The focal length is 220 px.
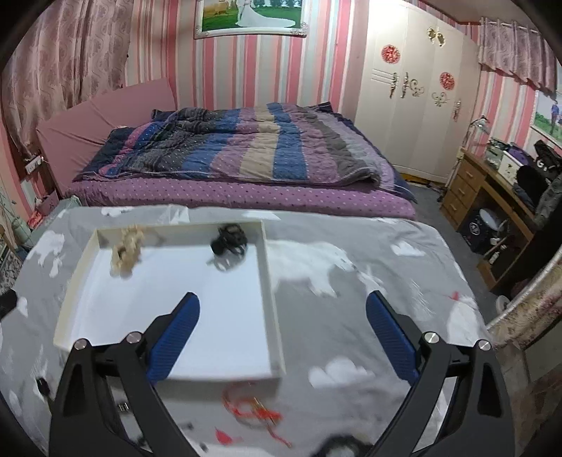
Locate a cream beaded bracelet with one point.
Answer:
[127,250]

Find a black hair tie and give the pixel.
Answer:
[228, 241]

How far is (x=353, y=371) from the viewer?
215 millimetres

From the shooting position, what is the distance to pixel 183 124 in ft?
4.720

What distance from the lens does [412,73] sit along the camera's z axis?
1.464 metres

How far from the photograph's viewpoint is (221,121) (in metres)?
1.437

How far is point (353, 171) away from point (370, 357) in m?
0.895

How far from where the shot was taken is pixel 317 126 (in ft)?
5.424

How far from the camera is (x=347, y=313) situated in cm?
27.5

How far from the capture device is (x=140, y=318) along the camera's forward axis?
236 millimetres

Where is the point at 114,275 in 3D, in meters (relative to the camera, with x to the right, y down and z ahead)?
(-0.277, 0.074, 0.276)

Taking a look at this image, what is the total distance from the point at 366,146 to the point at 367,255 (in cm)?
131.4

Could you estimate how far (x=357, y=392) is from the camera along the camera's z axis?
0.193 meters

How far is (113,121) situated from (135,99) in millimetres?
450

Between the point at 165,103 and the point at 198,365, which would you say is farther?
the point at 165,103

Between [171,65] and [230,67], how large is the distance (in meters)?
0.833

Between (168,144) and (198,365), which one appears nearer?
(198,365)

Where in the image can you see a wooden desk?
(492,197)

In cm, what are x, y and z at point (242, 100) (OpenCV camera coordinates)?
(-49.1, -164.0, 233.2)

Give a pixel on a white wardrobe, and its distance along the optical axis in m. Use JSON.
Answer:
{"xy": [415, 105], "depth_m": 1.710}

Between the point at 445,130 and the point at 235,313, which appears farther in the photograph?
the point at 445,130
